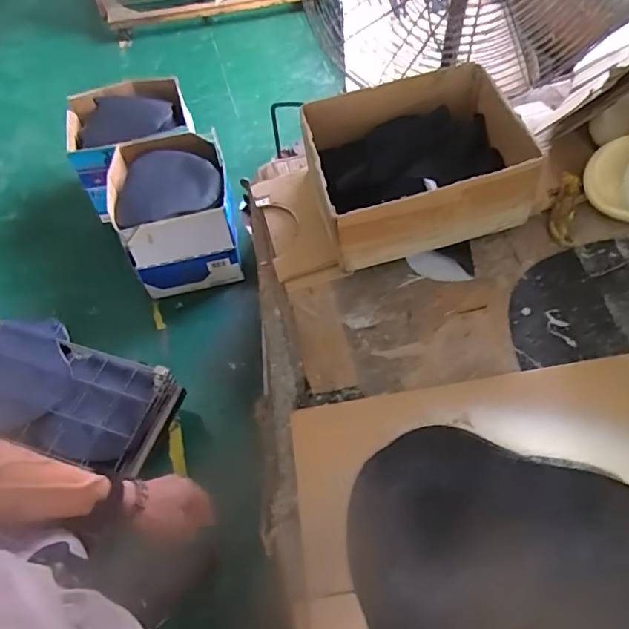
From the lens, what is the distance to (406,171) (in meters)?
0.858

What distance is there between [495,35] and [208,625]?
1.484 meters

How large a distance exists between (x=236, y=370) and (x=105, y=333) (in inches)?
21.11

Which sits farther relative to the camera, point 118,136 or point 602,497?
point 118,136

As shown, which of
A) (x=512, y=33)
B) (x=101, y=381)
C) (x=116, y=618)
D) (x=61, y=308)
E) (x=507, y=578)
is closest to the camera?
(x=116, y=618)

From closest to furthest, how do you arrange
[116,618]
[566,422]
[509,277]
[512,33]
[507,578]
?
1. [116,618]
2. [507,578]
3. [566,422]
4. [509,277]
5. [512,33]

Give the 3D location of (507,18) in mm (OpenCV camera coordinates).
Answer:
(403, -617, 1088)

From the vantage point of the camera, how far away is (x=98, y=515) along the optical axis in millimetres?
571

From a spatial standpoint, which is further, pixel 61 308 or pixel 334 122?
pixel 61 308

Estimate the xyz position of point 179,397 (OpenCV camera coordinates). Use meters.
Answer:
(-0.387, 0.240, 1.502)

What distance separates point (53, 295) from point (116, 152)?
24.40 inches

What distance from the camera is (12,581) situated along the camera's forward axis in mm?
403

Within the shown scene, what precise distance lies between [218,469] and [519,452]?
1.083m

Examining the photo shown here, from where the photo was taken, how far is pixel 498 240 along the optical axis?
877 mm

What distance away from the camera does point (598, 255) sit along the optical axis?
849 millimetres

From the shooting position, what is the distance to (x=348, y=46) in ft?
3.578

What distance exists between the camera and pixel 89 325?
6.245 feet

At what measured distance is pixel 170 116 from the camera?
6.635 feet

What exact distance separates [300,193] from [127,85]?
5.795ft

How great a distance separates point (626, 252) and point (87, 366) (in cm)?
135.5

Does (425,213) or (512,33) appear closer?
(425,213)

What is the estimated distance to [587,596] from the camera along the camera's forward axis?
1.946 ft

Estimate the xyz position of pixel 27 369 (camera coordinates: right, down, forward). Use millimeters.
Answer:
(-829, 158, 1510)
